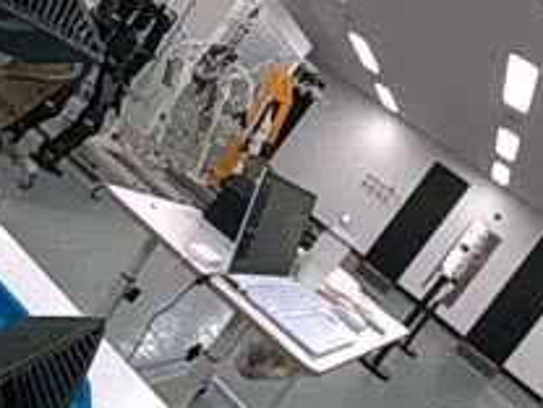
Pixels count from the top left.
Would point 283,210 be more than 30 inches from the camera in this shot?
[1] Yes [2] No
[1]
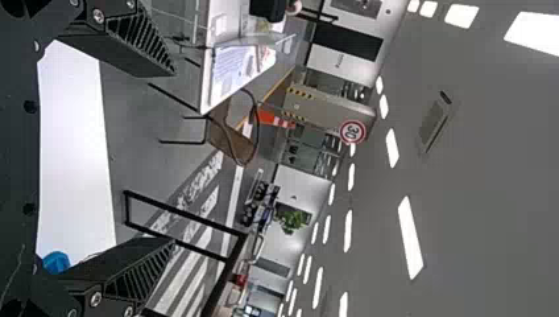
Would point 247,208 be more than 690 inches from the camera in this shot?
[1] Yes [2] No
[2]
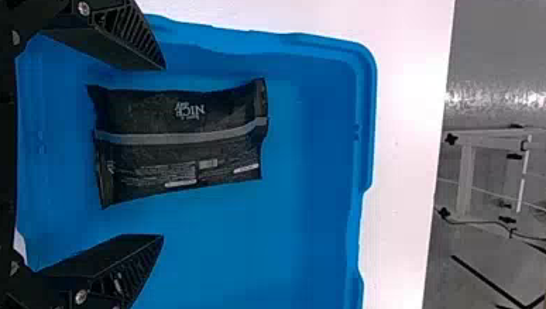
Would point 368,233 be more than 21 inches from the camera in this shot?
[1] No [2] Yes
[1]
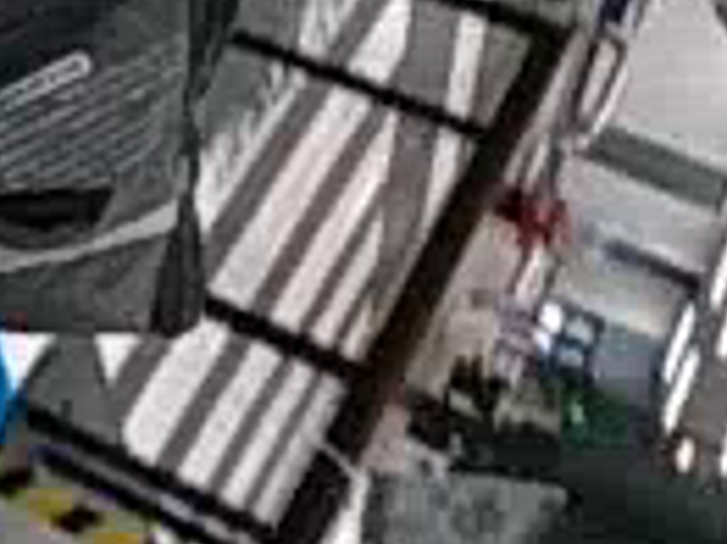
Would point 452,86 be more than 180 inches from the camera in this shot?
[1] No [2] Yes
[2]
